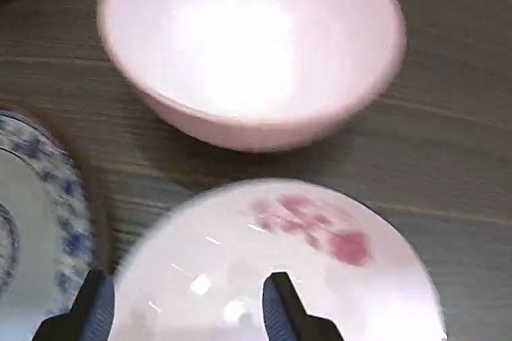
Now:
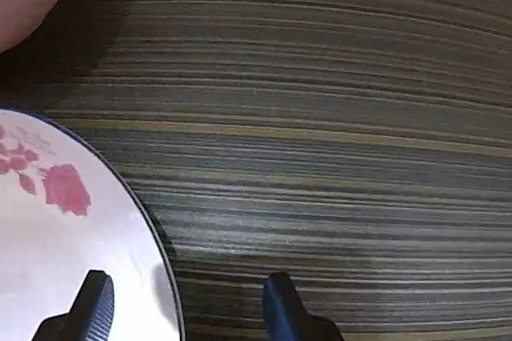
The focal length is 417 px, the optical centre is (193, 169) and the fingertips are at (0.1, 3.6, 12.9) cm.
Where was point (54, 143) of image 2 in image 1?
[352, 214]
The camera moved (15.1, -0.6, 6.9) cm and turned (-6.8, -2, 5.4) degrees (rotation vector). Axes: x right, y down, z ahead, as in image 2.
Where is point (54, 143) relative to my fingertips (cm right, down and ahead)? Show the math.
Same point in image 1: (352, 214)
Lens distortion: too large to triangulate
Estimated depth ≈ 13.7 cm
Right of the camera ≈ -4.8 cm
Down from the camera ≈ -0.9 cm
From the fingertips = (right, down, depth) − fingertips = (-4.8, -0.9, 13.7) − (0.1, 3.6, 12.9) = (-4.9, -4.5, 0.8) cm
Would closing now pinch that exact spot? no
